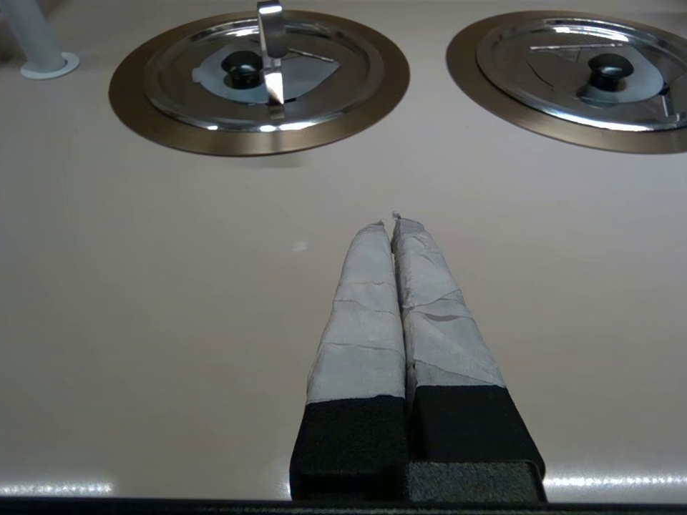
### what depth is the counter seen at <105, 301> at
I need it in centimeters. Reply in plain English.
Looks like 29.1 cm.

### Work out how far the spot at <287, 257> is from the camera's viewpoint. I need it in centimeters. Reply in plain English.
About 31.5 cm from the camera.

### Find the distance between the spot at <262, 119> and the camera. I need it in centimeters. Reply in plain English.
About 41.6 cm from the camera.

### Given the spot at <660, 311> and the spot at <381, 139>, return the one farther from the camera. Reply in plain English.
The spot at <381, 139>, by depth.

### Which one's further back, the spot at <208, 313> or the spot at <31, 74>? Reply in plain English.
The spot at <31, 74> is more distant.

